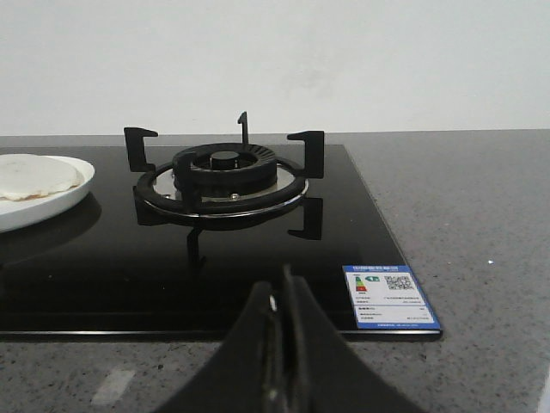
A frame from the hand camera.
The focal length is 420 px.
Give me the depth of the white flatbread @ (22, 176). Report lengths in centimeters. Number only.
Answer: 44.1
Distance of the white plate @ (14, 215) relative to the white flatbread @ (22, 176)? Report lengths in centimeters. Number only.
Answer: 10.1
